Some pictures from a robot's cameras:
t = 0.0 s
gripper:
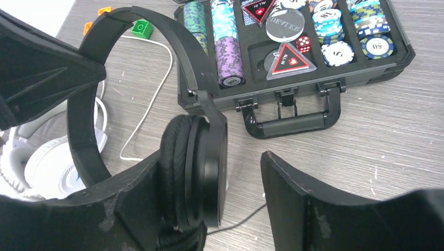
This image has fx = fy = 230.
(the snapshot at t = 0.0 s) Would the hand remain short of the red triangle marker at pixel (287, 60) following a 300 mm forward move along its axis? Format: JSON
{"answer": false}
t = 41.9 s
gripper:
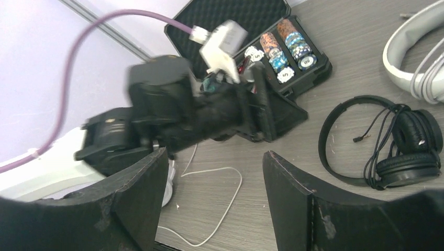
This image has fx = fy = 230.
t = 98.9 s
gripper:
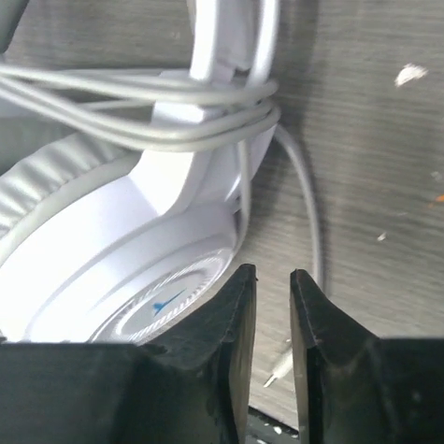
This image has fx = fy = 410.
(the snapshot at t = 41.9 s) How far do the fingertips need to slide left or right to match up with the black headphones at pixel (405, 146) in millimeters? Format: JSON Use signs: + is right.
{"right_mm": 262}
